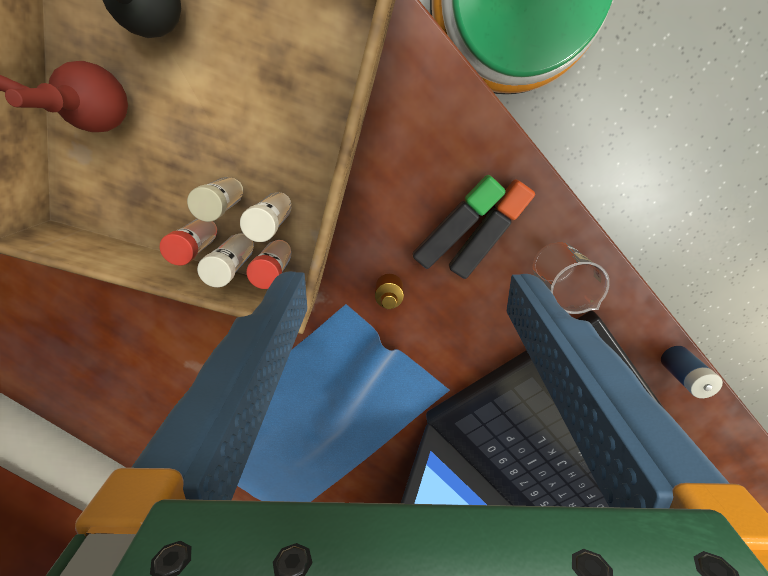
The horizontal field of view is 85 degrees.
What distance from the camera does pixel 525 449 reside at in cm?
54.7

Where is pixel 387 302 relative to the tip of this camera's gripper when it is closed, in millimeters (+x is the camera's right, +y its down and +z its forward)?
(-6, 14, 271)

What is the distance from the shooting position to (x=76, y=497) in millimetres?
538

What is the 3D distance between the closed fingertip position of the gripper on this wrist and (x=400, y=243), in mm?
293

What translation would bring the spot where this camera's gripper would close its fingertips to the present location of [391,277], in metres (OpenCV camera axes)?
(-0.001, -0.013, 0.293)

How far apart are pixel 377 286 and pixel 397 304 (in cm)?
3.0

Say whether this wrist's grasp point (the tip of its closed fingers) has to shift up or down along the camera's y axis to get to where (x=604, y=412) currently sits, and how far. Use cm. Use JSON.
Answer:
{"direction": "down", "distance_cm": 2.6}

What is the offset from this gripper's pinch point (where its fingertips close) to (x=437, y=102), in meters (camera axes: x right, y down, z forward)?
(0.042, -0.178, 0.229)

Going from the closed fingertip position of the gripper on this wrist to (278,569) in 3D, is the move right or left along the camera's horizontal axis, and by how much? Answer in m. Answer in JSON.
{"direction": "left", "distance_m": 0.022}

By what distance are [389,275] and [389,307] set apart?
42 mm

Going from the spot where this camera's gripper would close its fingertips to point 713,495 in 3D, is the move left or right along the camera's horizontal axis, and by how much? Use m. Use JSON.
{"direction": "right", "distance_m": 0.047}

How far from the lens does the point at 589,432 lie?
0.318 feet

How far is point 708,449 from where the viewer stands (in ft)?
1.881

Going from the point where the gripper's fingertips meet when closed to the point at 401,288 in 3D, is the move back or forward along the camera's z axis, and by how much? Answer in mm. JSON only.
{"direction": "forward", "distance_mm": 284}

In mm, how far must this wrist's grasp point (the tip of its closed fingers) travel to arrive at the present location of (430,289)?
314

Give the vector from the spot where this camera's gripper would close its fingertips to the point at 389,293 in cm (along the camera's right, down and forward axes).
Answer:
(-0.3, 0.4, 27.1)

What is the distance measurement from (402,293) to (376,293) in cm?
2.8

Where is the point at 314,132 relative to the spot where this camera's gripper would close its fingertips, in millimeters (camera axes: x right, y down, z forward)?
(-76, -151, 234)

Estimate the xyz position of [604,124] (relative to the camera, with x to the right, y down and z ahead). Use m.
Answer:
(0.629, -0.466, 1.189)

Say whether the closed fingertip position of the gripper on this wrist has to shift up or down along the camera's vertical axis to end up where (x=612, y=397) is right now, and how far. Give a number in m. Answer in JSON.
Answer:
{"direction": "down", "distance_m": 0.024}
